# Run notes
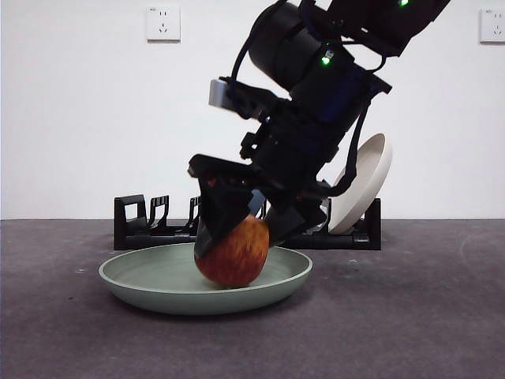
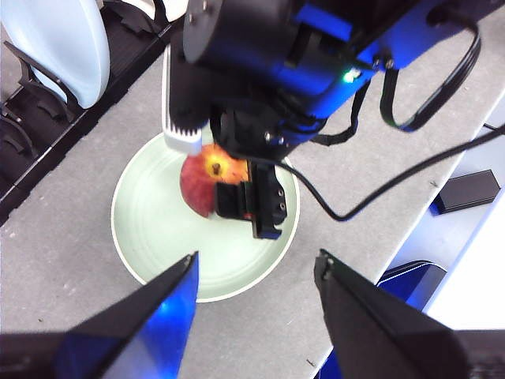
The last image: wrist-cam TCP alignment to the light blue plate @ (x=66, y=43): left by 8.9 inches, up by 3.3 inches
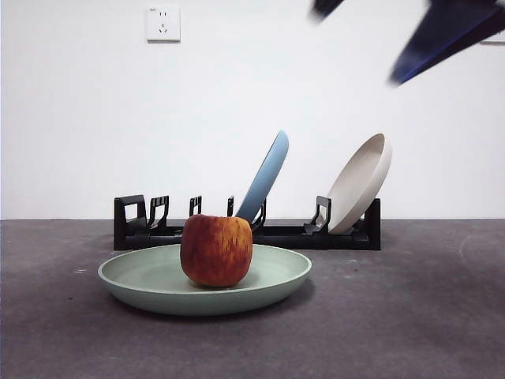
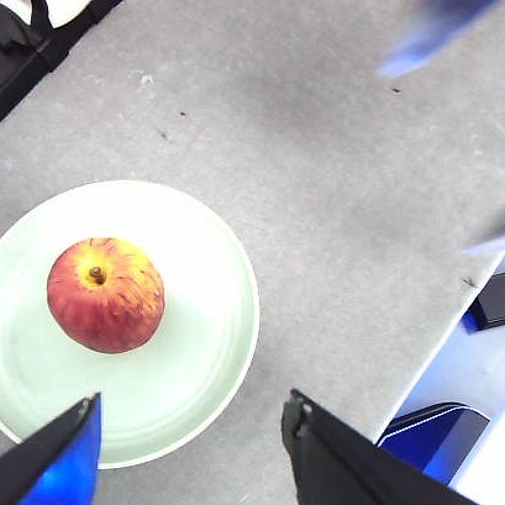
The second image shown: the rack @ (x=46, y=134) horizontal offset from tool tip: left by 10.2 inches
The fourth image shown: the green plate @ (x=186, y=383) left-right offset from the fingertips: left by 0.3 inches
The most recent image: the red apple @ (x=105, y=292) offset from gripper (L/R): left by 1.9 inches
